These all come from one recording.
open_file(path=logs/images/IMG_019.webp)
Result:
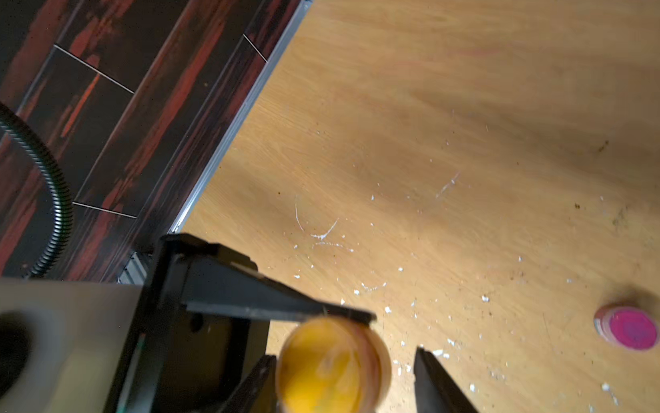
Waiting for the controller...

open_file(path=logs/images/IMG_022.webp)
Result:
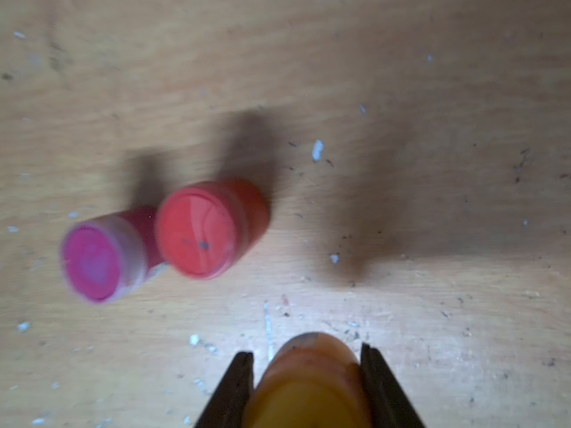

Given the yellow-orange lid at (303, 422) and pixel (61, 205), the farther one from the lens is pixel (61, 205).
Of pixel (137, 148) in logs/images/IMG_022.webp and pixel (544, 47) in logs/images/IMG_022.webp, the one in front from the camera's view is pixel (544, 47) in logs/images/IMG_022.webp.
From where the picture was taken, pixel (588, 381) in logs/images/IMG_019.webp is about 24.3 centimeters away.
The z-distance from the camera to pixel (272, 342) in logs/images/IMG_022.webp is 14.7 centimeters.
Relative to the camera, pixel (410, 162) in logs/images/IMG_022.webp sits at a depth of 11.6 centimeters.
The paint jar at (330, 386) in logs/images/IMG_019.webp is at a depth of 7.9 centimeters.
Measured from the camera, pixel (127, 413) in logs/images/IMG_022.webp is 18.0 centimeters away.
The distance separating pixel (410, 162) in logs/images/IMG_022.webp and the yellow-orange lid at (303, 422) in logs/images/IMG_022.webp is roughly 9.1 centimeters.
